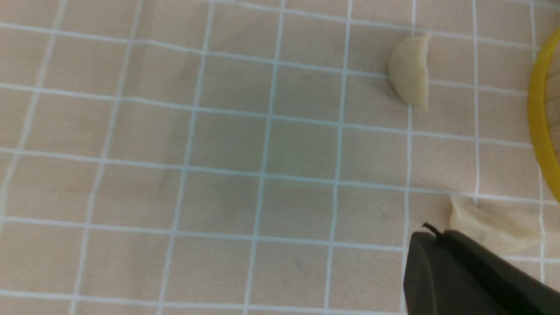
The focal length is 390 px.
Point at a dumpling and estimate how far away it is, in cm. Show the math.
Location: (407, 61)
Endpoints: (388, 71), (428, 72)
Span in pixels = sqrt((428 - 388)^2 + (72 - 71)^2) = 40 px
Actual span ≈ 2.9 cm
Distance from the camera = focal length * actual span / span in pixels = 390 * 2.9 / 40 = 28.3 cm
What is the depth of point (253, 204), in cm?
24.4
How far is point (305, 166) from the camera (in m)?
0.25
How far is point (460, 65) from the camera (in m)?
0.29
